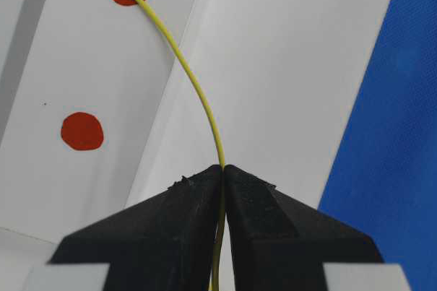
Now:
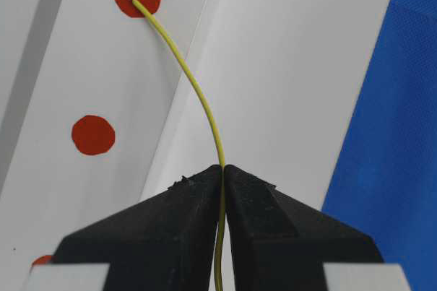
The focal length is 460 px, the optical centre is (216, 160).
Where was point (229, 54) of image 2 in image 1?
out of view
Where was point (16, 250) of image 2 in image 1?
[46, 105]
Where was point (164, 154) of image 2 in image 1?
[198, 20]
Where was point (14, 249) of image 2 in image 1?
[44, 104]
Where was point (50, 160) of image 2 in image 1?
[83, 10]
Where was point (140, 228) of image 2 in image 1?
on the gripper
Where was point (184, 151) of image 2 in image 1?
[218, 19]
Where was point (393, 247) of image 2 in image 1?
[427, 135]
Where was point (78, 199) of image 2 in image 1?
[111, 53]
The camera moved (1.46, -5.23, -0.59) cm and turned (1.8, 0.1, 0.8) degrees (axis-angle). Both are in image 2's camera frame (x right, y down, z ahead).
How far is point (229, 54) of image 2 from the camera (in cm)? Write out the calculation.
Match in image 1: out of view, so can't triangulate
Depth by eye ≈ 20.8 cm
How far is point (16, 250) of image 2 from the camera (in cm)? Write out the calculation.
Match in image 1: (46, 105)
Lens distortion: small
Without the rotation = (46, 105) rotated by (-1.8, -0.1, -0.8) degrees = (45, 122)
Parallax in y = 122 - 250 = -128 px
Pixels from centre = 122 - 160 = -38 px
Depth = (focal length × move down - pixels from centre × move ahead) / parallax = (460 × (-5.23) - (-38) × (-0.59)) / (-128) = (-2405.8 - 22.42) / (-128) = -2428.22 / (-128) = 19.0 cm
